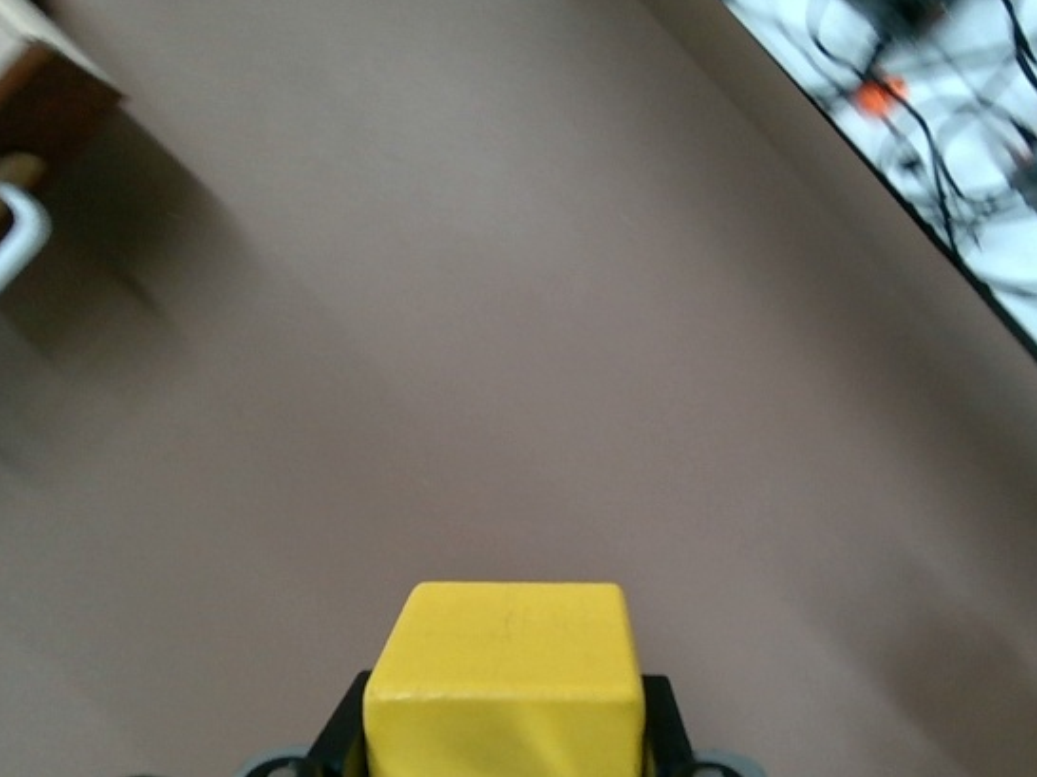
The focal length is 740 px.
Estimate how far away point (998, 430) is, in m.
0.579
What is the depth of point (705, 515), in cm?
58.2
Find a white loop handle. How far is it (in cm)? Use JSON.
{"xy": [27, 234], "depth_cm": 42.1}
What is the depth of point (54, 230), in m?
0.561
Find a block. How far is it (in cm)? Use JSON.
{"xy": [506, 711], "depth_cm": 12.4}
